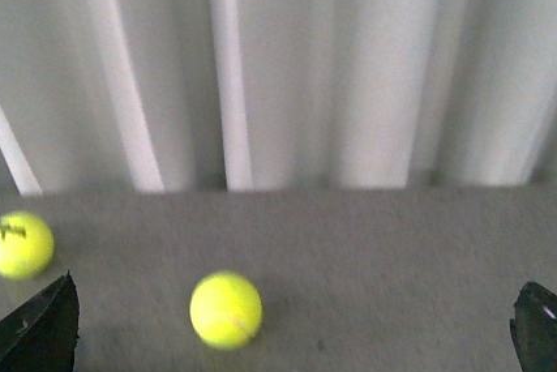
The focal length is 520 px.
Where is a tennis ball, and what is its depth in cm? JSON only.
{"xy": [20, 239], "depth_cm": 54.0}
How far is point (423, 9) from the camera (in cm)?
51.1
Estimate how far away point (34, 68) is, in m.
0.581
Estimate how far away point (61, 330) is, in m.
0.093
